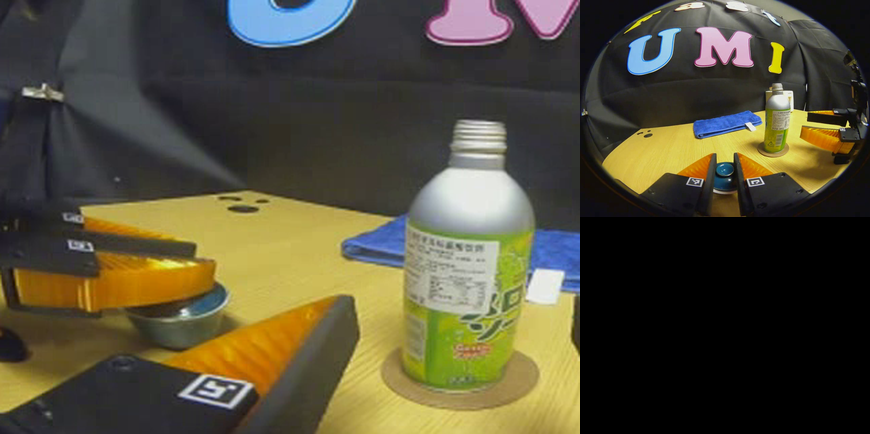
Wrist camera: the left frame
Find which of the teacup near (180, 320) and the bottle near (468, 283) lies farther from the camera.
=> The teacup.
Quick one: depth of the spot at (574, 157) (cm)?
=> 46.2 centimeters.
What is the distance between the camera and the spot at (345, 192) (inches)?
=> 28.6 inches.
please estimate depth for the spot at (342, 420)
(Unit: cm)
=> 23.1 centimeters.
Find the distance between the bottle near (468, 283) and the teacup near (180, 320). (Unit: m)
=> 0.188 meters.
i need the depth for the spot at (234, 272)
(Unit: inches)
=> 19.2 inches.
